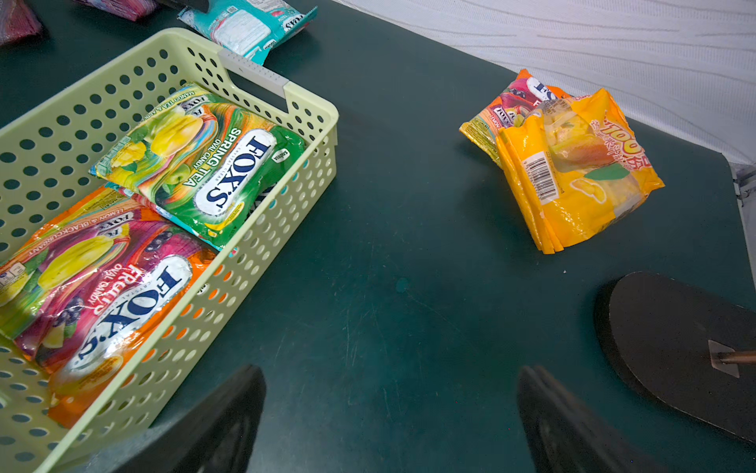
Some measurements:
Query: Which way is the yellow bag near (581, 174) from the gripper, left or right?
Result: right
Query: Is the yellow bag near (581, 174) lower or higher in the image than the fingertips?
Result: higher
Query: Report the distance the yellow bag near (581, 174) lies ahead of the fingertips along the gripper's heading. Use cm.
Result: approximately 21.6 centimetres
